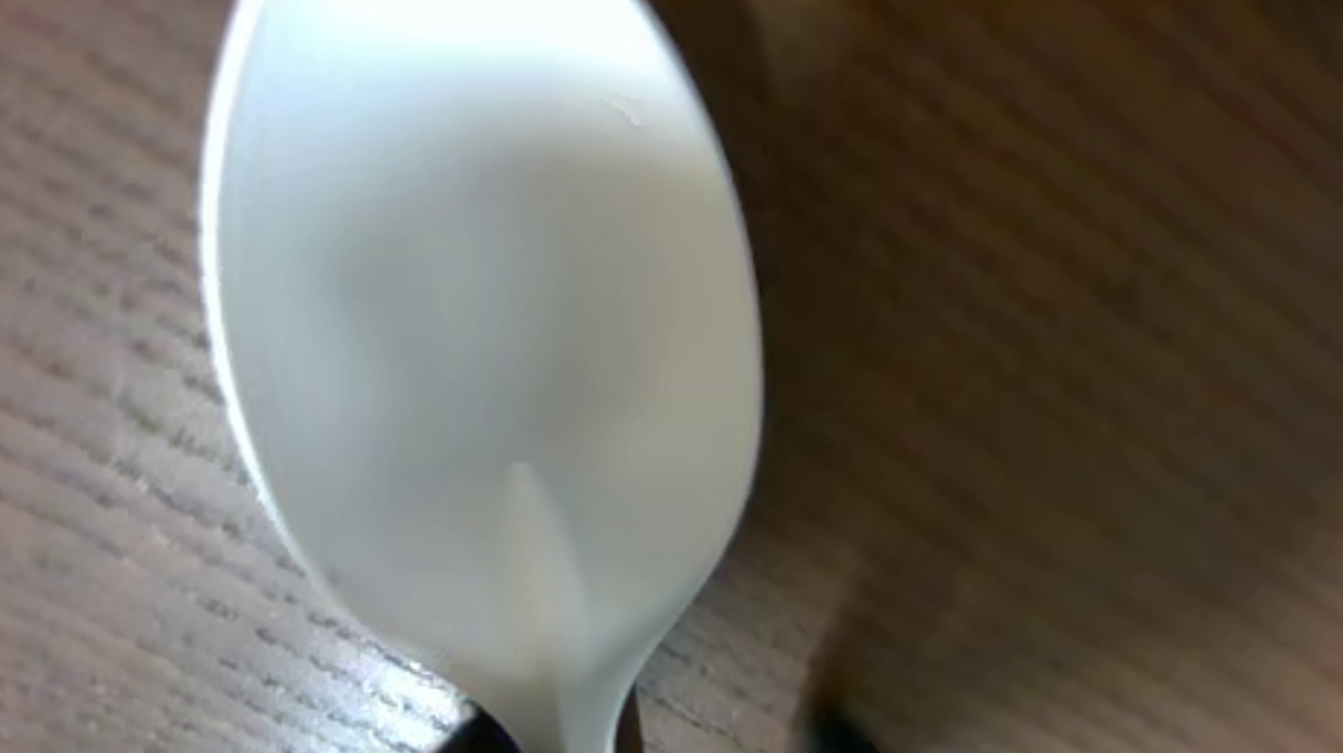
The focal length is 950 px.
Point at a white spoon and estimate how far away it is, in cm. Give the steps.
Location: (481, 292)
Endpoints: (236, 427), (757, 427)
Size in the image = 757 - 236 = 521 px
True size ≈ 4.3 cm
Distance = focal length * true size / size in the image = 950 * 4.3 / 521 = 7.8 cm
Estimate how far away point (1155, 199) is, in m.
0.073
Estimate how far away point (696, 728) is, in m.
0.094
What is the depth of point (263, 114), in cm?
6.8
